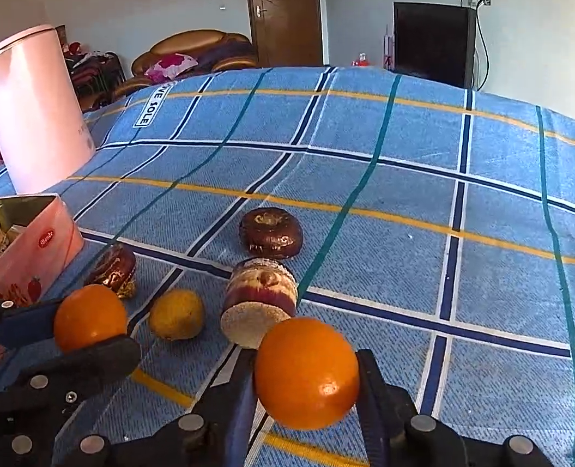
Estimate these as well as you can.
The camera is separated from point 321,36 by 382 centimeters.
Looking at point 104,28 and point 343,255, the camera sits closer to point 343,255.
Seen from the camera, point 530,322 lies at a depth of 14 centimeters.
